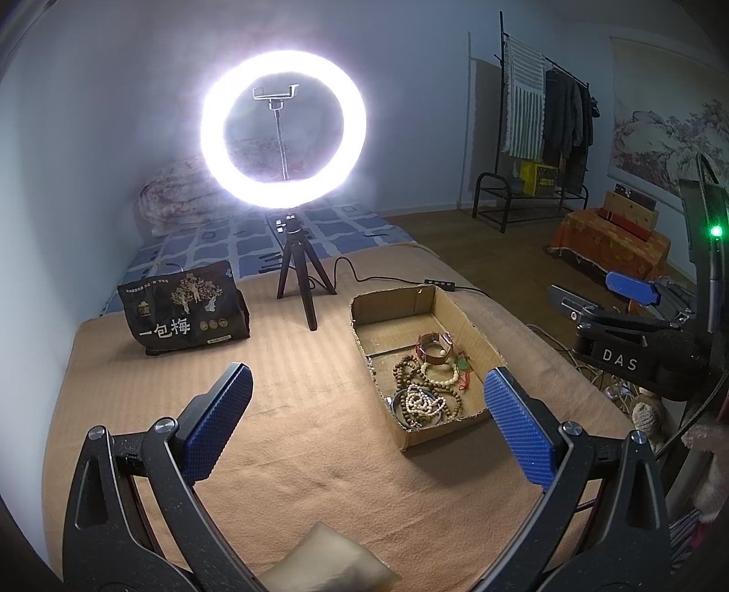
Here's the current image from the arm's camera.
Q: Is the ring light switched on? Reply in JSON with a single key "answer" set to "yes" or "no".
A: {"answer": "yes"}
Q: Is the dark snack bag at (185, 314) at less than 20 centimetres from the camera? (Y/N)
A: N
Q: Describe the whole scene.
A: A bedroom is seen from behind a black gripper with blue ridged pads, facing a bed with a peach-coloured cover. On the bed are a ring light on a black tripod, a dark packaged bag, and an open cardboard box holding beaded jewellery. In the background, clothes hang on a black rack beside a wall with a landscape picture.
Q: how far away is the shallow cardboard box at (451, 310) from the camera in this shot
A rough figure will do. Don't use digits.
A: Forty-seven centimetres
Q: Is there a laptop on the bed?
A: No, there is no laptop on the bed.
